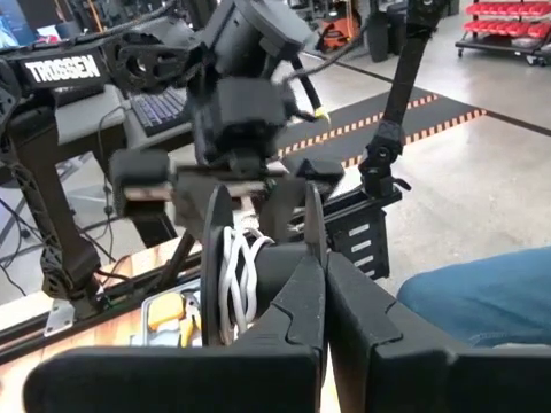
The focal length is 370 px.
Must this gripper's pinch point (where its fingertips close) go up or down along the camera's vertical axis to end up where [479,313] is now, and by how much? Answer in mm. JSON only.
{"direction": "down", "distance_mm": 167}

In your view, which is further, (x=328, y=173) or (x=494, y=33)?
(x=494, y=33)

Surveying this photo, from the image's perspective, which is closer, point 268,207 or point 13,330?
point 268,207

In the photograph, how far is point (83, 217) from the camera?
256.4 cm

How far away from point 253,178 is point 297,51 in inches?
4.18

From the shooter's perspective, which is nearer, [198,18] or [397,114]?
[198,18]

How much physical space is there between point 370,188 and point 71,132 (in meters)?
0.735

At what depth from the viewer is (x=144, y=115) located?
1101 mm

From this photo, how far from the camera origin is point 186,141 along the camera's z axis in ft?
3.411

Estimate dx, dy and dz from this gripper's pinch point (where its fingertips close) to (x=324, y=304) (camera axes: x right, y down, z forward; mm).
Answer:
(-4, 0, -32)

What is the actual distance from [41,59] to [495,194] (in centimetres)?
202.5

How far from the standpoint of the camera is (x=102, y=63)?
0.356 meters

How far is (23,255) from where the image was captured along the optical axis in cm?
247.4

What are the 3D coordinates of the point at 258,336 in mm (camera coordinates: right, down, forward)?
(-3, 21, 61)

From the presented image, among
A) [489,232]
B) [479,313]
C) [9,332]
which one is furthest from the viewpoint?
[489,232]

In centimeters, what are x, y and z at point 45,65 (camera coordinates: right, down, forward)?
(-23.2, -14.2, 38.3)

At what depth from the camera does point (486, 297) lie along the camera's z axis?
63.6cm

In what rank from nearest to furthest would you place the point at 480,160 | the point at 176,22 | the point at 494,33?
the point at 176,22
the point at 480,160
the point at 494,33

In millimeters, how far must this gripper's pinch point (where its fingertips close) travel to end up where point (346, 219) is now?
658

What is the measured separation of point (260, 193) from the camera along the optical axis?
12.16 inches

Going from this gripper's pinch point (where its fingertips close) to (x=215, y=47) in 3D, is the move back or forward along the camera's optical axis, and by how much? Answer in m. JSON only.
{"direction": "forward", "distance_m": 0.203}

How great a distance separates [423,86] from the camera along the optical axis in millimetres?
3330

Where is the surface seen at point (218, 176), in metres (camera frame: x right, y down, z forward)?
(-0.045, -0.024, 0.297)

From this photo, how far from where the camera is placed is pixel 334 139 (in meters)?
2.760

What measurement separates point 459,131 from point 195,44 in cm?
259.2

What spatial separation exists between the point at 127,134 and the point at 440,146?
203.8 cm

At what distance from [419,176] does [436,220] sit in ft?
1.453
